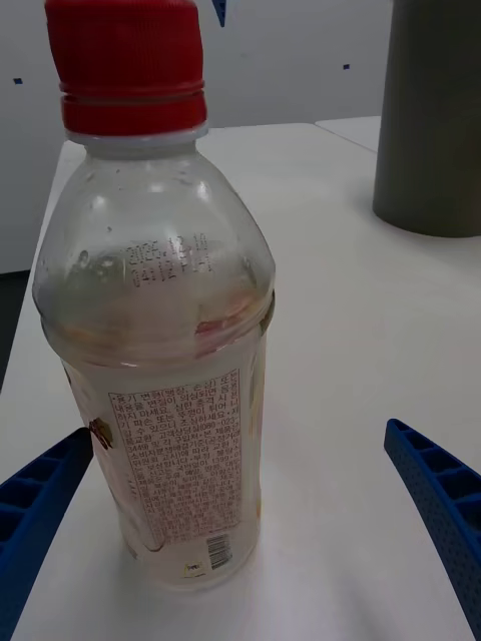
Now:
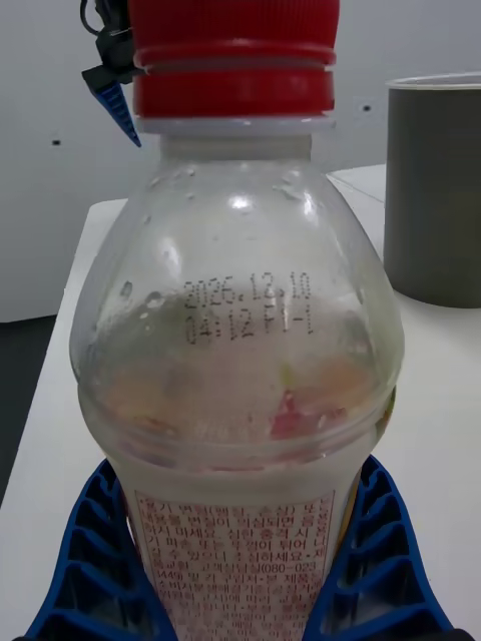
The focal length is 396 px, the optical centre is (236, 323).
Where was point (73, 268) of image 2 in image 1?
[50, 197]
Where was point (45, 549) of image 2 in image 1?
[50, 434]
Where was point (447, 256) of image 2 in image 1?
[440, 183]
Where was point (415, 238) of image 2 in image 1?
[409, 165]
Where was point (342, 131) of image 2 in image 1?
[320, 90]
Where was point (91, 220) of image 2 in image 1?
[65, 156]
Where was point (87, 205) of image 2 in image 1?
[53, 154]
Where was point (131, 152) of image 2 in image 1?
hidden
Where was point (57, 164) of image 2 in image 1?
[19, 106]
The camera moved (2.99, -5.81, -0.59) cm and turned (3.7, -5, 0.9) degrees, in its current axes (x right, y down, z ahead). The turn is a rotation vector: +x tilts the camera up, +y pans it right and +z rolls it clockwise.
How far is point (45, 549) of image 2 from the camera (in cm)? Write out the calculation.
In image 1: (50, 434)
Lens distortion: small
With the camera's turn undone = (50, 434) rotated by (-3.7, 5, -0.9) degrees = (89, 460)
Parallax in y = 460 − 549 = -89 px
Pixels from centre = 460 − 323 = 137 px
Depth = (focal length × move down − pixels from centre × move ahead) ÷ parallax = (396 × (-5.81) − 137 × (-0.59)) ÷ (-89) = (-2300.76 − (-80.83)) ÷ (-89) = -2219.93 ÷ (-89) = 24.9 cm
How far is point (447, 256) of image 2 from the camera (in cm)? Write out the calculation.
In image 1: (440, 183)
Lens distortion: small
With the camera's turn undone = (440, 183) rotated by (-3.7, 5, -0.9) degrees = (479, 201)
Parallax in y = 201 − 256 = -55 px
Pixels from centre = 201 − 323 = -122 px
Depth = (focal length × move down − pixels from centre × move ahead) ÷ parallax = (396 × (-5.81) − (-122) × (-0.59)) ÷ (-55) = (-2300.76 − 71.98) ÷ (-55) = -2372.74 ÷ (-55) = 43.1 cm
